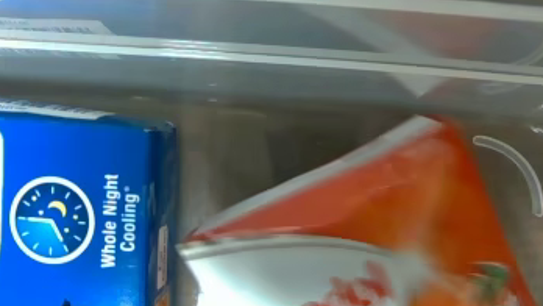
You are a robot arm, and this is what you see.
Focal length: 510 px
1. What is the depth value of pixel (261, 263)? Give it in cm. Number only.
12.2
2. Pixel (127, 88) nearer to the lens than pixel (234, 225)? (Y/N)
N
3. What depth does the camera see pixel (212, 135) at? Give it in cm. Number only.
15.4
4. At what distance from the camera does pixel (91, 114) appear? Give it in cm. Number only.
13.8
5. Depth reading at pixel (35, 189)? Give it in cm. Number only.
13.1
